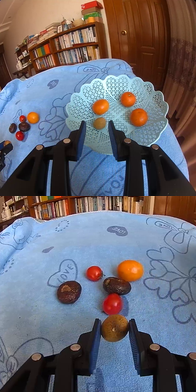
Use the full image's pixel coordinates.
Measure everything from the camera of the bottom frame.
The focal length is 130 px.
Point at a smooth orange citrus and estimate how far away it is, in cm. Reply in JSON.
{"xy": [130, 270], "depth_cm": 20.5}
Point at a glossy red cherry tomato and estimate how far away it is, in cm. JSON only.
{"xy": [113, 304], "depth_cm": 16.5}
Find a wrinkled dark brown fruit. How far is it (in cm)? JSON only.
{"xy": [116, 285], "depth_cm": 17.9}
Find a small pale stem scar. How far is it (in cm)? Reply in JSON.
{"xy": [114, 327], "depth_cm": 10.9}
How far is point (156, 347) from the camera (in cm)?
7.4
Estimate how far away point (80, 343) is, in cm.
8.2
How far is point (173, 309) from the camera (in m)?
0.182
